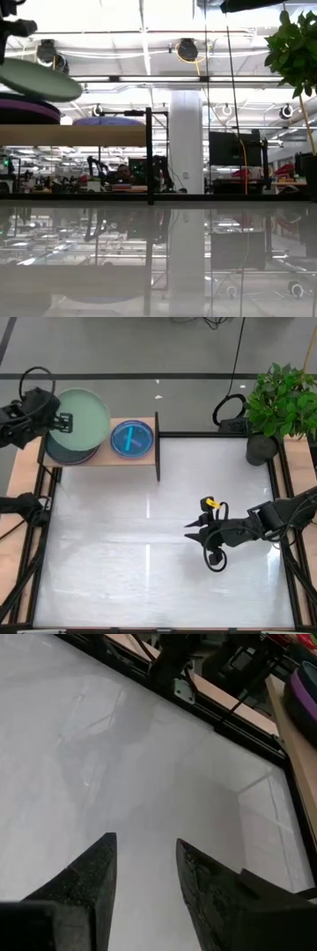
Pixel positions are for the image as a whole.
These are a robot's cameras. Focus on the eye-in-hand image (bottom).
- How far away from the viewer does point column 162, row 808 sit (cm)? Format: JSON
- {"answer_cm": 41.9}
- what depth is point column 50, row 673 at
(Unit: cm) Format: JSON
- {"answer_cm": 43.5}
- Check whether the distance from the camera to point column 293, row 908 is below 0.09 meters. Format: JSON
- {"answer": true}
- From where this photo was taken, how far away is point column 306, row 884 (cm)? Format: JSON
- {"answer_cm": 51.6}
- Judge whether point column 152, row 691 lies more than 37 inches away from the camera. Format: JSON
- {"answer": false}
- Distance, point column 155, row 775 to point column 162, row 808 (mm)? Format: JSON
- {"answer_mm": 58}
